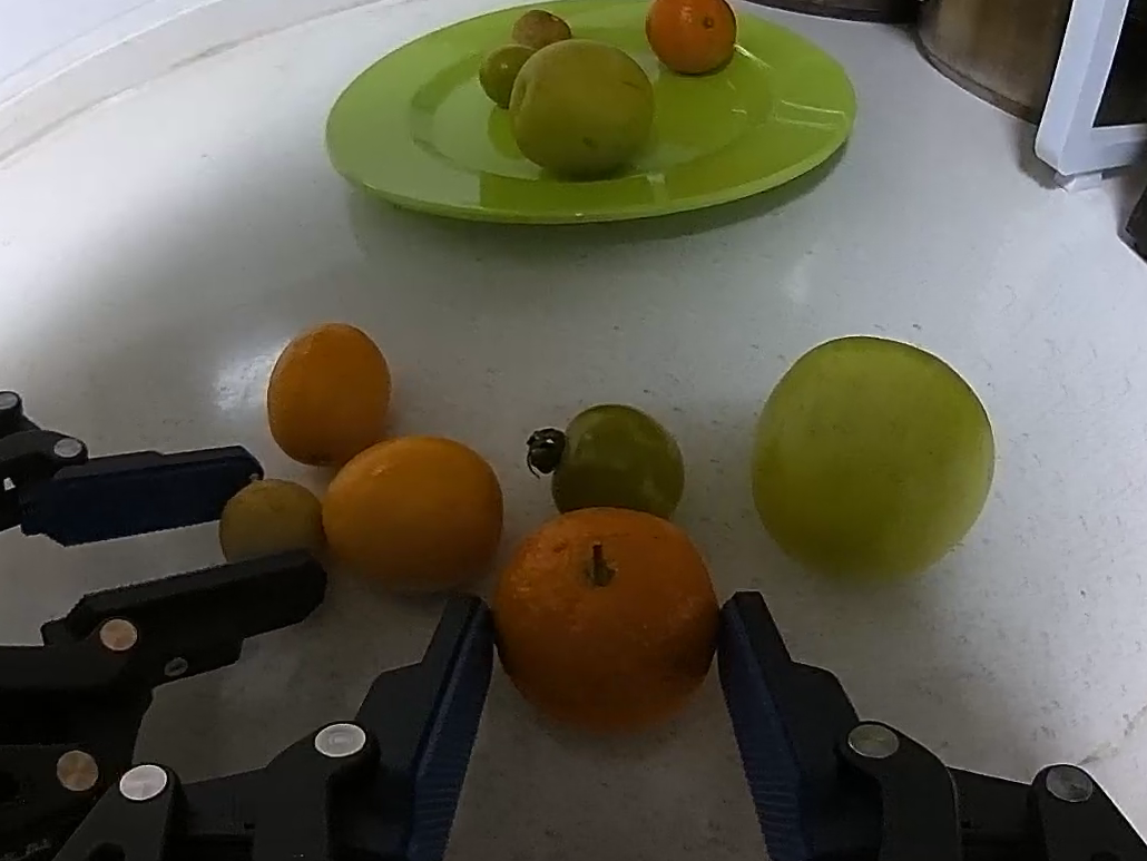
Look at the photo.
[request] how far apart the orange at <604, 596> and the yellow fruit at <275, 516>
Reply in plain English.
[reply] About 75 millimetres, straight-line.
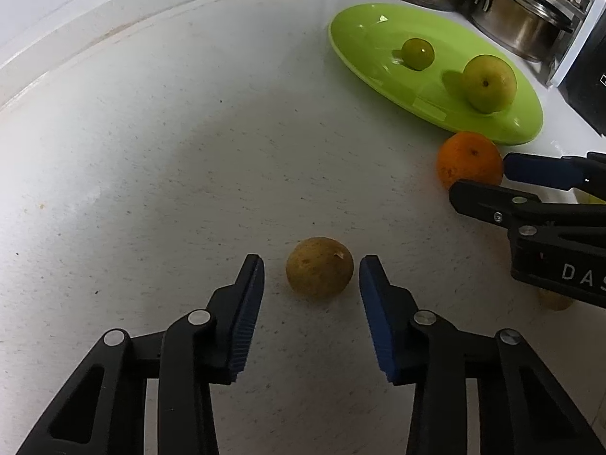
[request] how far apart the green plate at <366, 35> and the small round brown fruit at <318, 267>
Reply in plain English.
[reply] About 229 millimetres, straight-line.
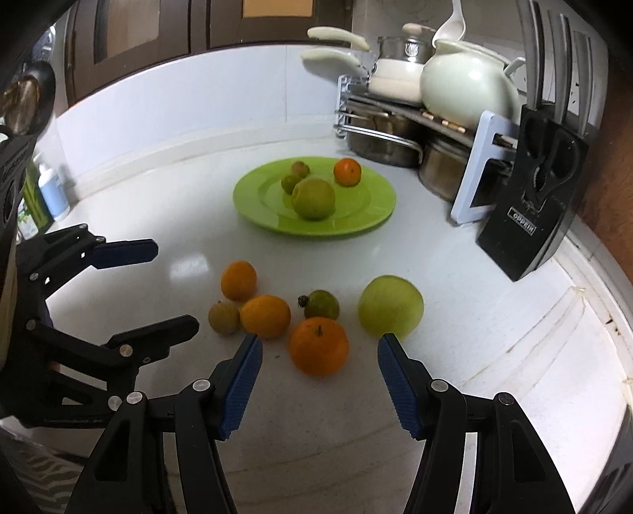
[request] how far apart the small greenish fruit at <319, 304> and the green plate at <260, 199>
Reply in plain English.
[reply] About 193 millimetres, straight-line.
